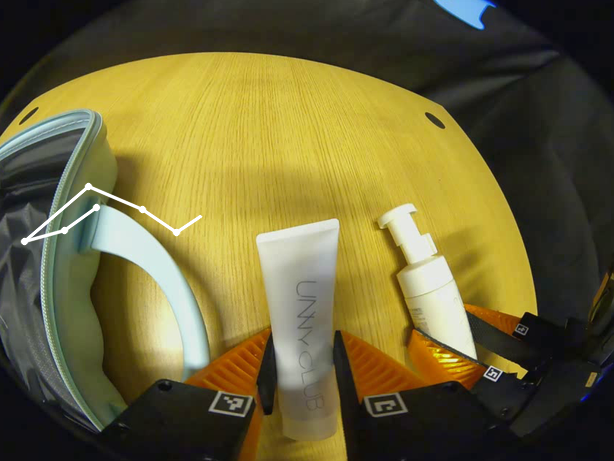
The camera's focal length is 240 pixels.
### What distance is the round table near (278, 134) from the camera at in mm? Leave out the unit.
221

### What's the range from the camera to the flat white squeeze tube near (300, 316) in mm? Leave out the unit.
111

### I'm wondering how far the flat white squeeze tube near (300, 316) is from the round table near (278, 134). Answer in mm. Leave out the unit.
198

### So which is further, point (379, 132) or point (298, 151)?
point (379, 132)

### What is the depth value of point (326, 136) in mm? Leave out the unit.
245

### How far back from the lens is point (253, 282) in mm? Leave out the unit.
153

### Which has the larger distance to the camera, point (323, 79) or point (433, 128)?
point (433, 128)

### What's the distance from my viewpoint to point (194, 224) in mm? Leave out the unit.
155

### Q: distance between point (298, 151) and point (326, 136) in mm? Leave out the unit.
51

